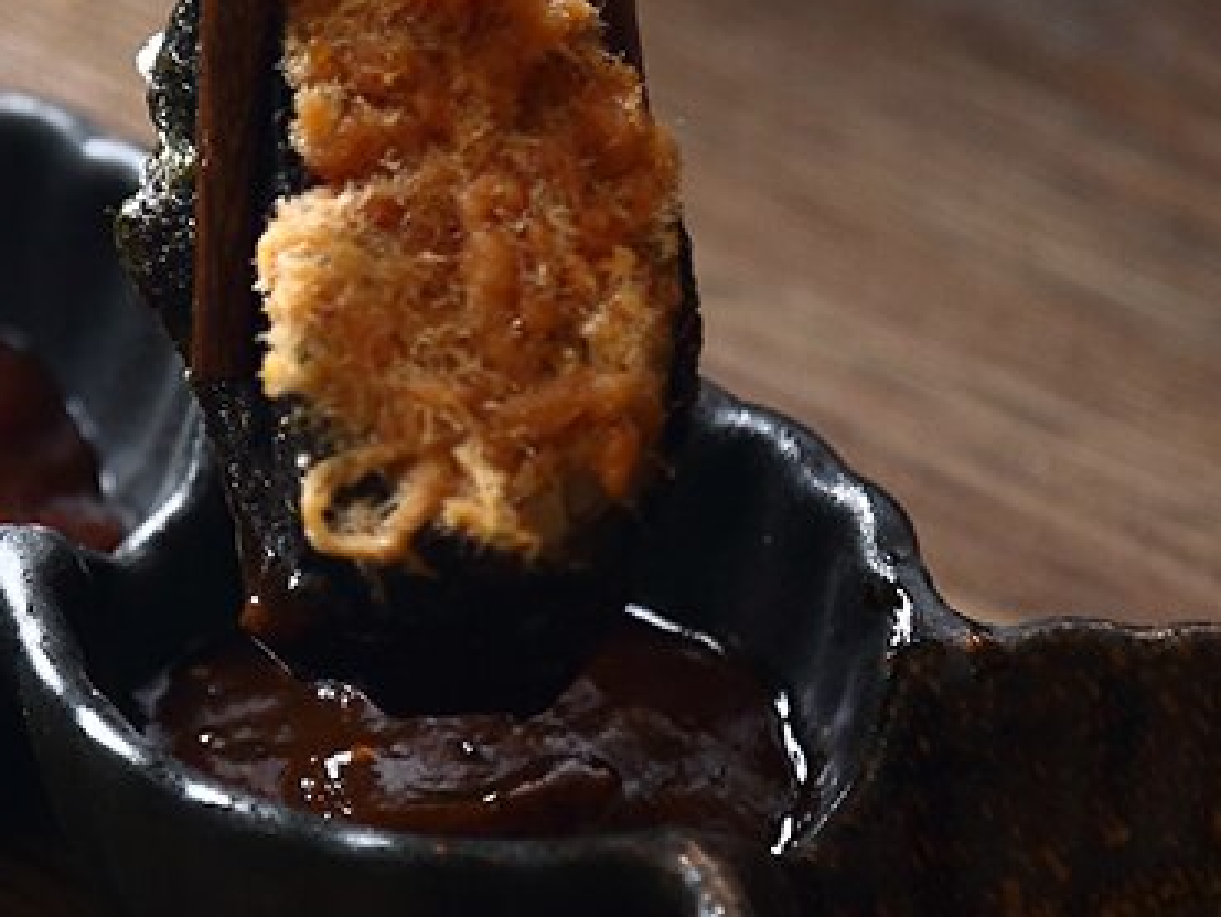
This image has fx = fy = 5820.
[request] Report the point-to-point distance between the fried food piece at [435, 279] and the brown glazed bowl section at [1173, 875]. Round it. Say it as you would aloud.
[reply] three inches
[request] What's the depth to the dark seaweed wrap? Round it. Say it as you would aloud.
[reply] eighteen inches
[request] At what distance from the camera does the point at [934, 359] appear? Round it. Say it as you would aloud.
[reply] twenty-three inches
[request] For my depth test, please say which of the brown glazed bowl section and the point at [934, 240] is the farther object.
[reply] the point at [934, 240]
